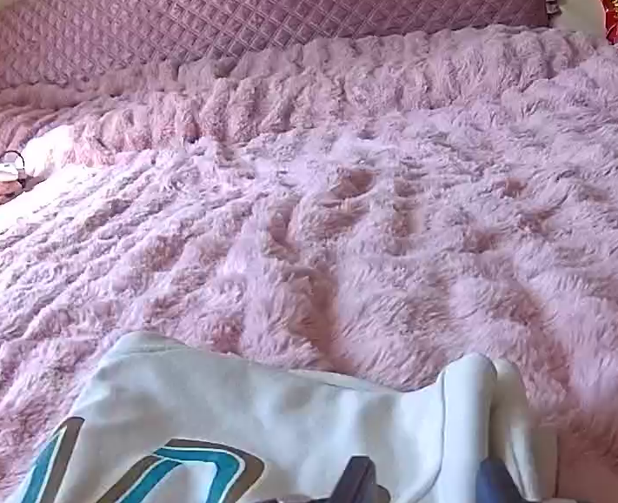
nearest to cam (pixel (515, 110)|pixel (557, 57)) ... pixel (515, 110)
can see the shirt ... true
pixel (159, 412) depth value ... 320 mm
